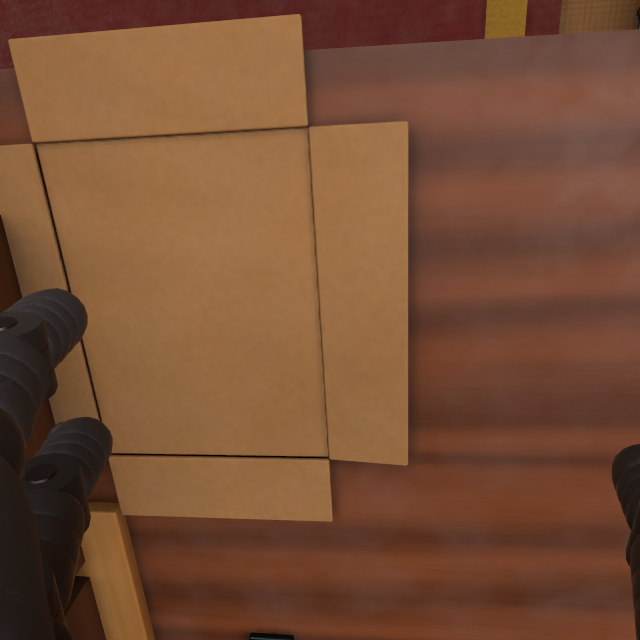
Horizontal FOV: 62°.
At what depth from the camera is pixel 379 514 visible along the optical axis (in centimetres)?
35.7

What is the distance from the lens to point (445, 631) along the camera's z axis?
0.390m

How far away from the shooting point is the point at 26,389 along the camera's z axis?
0.093m

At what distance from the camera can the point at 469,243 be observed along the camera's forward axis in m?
0.285

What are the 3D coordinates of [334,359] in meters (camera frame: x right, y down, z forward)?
(0.008, 0.023, 0.311)

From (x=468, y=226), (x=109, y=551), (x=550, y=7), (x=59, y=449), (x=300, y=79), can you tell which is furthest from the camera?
(x=550, y=7)

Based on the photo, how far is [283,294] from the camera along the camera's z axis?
303 mm

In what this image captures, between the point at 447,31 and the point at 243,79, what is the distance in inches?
34.11

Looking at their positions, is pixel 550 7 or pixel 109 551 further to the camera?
pixel 550 7

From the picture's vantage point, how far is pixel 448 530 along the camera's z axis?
35.6 centimetres

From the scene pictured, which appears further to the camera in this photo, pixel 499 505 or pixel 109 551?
pixel 109 551

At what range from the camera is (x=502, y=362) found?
30.8 cm

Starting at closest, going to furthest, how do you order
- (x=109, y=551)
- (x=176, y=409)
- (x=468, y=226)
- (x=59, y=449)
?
(x=59, y=449), (x=468, y=226), (x=176, y=409), (x=109, y=551)

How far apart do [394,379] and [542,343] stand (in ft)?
0.282

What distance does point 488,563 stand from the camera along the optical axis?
0.362m

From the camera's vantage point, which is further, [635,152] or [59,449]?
[635,152]

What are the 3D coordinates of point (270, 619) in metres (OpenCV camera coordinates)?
(-0.038, 0.228, 0.405)

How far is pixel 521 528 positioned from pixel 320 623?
0.169m

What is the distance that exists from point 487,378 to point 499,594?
0.170 metres

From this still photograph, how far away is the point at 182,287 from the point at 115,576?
0.233 metres

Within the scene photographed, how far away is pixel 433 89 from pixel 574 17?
929 mm

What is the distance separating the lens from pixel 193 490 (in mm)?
359

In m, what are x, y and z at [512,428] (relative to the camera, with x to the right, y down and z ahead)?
(0.117, 0.066, 0.323)
